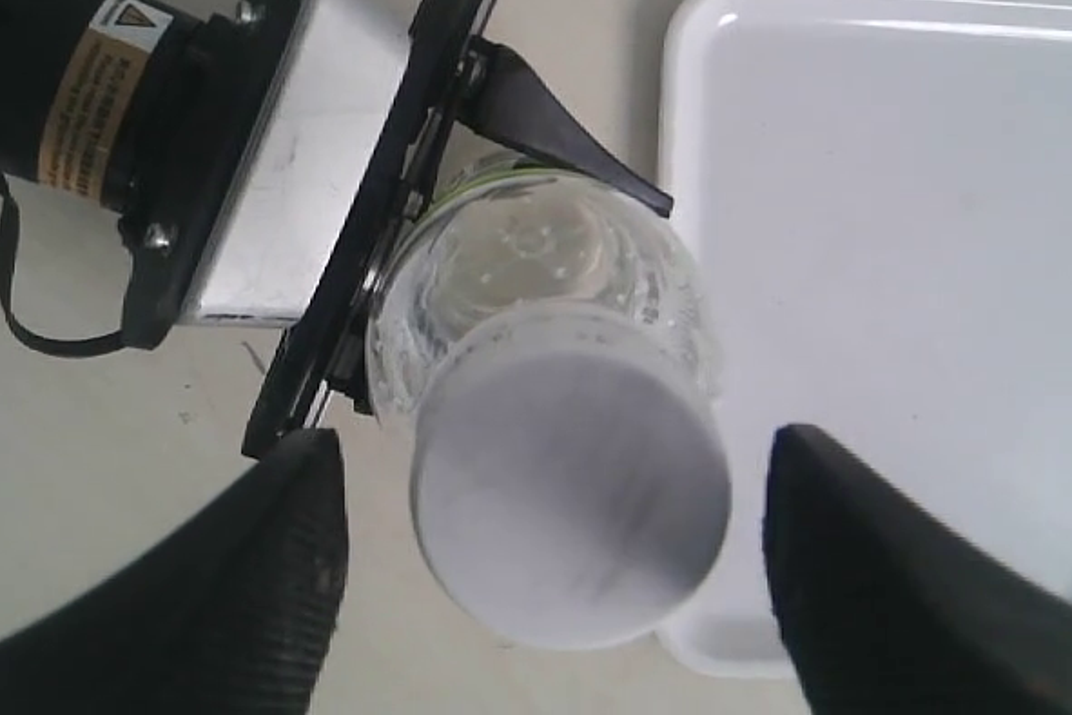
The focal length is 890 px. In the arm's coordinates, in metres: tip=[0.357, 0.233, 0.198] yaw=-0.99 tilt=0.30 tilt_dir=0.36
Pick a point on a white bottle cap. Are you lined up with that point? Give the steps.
White bottle cap: pixel (570, 512)
Where the gripper would land: (560, 495)
Error right in the image ≈ -0.001 m
Error up in the image ≈ 0.003 m
Image right, in the arm's axes = (cos(yaw), sin(yaw)) = (cos(-0.99), sin(-0.99)) = (0.549, -0.836)
Image up, in the arm's axes = (-sin(yaw), cos(yaw)) = (0.836, 0.549)
Move = error right * image right + error up * image up = -0.001 * (0.549, -0.836) + 0.003 * (0.836, 0.549) = (0.002, 0.002) m
New position = tip + move = (0.357, 0.233) + (0.002, 0.002) = (0.359, 0.235) m
Distance to move = sqrt(0.002^2 + 0.002^2) = 0.003 m
Lined up (within 0.02 m)? 0.003 < 0.02, so yes
